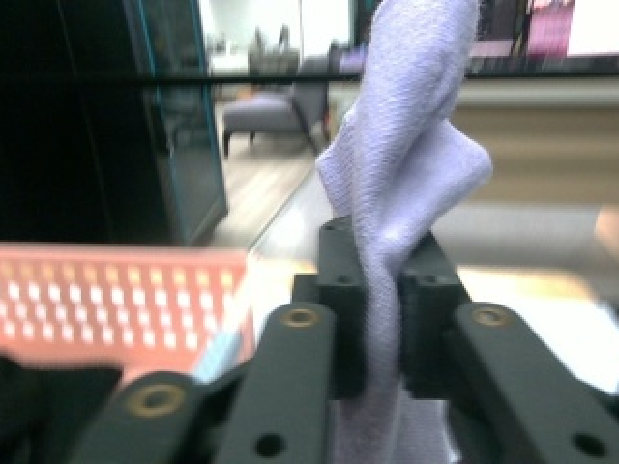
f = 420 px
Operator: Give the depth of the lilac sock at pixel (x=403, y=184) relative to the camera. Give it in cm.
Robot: Looks like 9.2 centimeters.
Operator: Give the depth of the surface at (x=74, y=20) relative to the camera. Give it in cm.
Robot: Looks like 121.4 centimeters.
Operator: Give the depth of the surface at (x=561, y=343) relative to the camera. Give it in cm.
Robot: Looks like 28.0 centimeters.
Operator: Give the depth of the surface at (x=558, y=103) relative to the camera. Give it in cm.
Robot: Looks like 125.6 centimeters.
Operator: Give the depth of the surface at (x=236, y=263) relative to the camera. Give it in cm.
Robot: Looks like 25.3 centimeters.
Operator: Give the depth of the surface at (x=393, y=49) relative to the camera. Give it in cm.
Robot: Looks like 8.4 centimeters.
